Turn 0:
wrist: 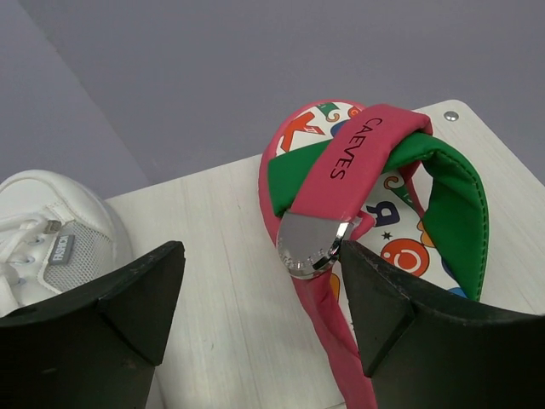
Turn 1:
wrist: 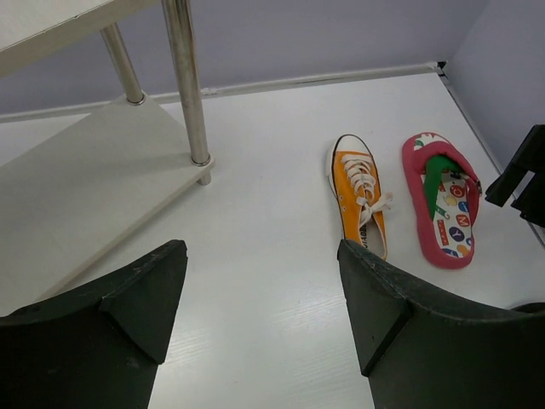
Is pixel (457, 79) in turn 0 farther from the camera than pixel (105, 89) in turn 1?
No.

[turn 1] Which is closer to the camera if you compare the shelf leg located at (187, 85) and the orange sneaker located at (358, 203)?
The shelf leg.

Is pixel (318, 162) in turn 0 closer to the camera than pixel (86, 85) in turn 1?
Yes.

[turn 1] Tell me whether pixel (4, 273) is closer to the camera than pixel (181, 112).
Yes.

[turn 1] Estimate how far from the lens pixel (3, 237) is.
Around 42.9 centimeters.

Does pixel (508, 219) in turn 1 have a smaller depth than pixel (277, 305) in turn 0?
No.

